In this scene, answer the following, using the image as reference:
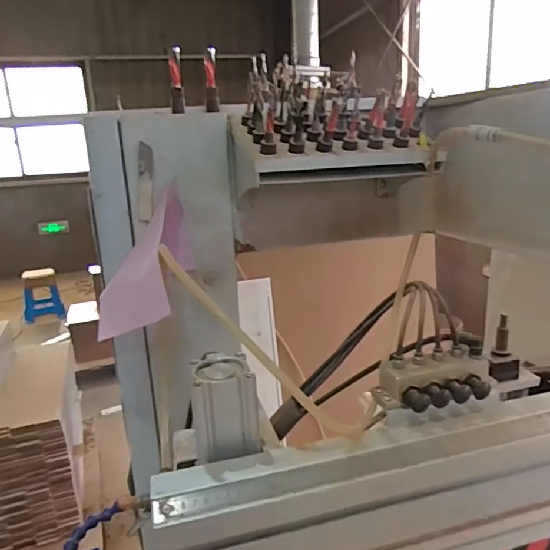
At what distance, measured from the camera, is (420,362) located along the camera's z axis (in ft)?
1.73

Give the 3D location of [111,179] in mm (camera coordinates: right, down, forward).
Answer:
(-216, -125, 620)

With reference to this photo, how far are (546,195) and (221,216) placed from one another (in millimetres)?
428

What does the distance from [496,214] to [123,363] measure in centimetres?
58.6

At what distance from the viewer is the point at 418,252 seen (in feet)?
6.15

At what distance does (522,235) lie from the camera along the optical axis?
64.9cm

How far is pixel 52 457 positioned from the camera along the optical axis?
1.64 m

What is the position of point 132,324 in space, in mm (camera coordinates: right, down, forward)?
(-179, 62, 591)

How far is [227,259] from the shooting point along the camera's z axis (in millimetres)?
691

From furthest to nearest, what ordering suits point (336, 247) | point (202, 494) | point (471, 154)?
point (336, 247) > point (471, 154) > point (202, 494)

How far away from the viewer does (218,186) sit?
65.9cm

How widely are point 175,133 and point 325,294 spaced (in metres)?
1.24

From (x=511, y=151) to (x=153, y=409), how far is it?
613 millimetres

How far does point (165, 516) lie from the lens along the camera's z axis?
41.2 centimetres

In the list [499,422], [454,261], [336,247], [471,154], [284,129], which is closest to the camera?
[499,422]

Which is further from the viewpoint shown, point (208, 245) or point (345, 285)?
point (345, 285)

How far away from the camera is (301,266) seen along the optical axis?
1.76m

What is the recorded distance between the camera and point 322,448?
47.0cm

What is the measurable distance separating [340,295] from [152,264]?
128.2 centimetres

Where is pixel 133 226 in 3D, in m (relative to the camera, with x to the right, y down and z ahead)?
(-0.192, -0.066, 0.641)

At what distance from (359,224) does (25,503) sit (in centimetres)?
163.0

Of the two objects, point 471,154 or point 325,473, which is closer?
point 325,473

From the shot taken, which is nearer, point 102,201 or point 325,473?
point 325,473
